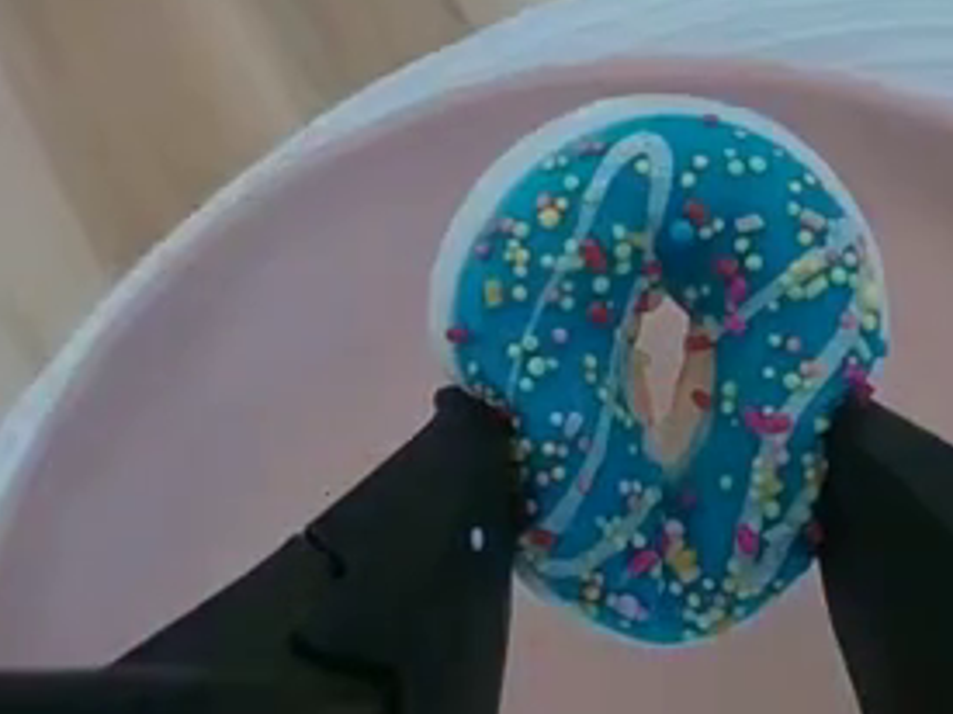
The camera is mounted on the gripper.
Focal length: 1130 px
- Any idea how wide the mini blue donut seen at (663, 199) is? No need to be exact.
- 4 cm.
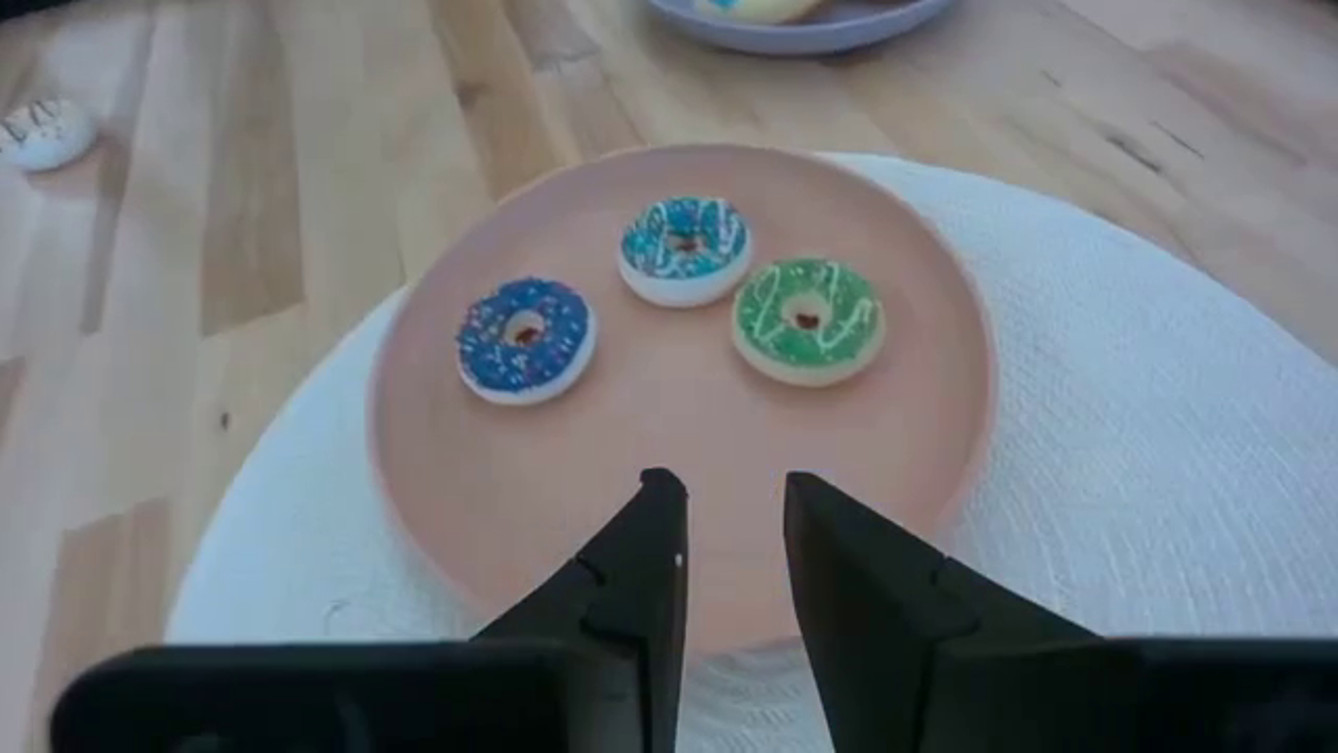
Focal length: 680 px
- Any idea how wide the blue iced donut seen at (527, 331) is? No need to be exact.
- 5 cm.
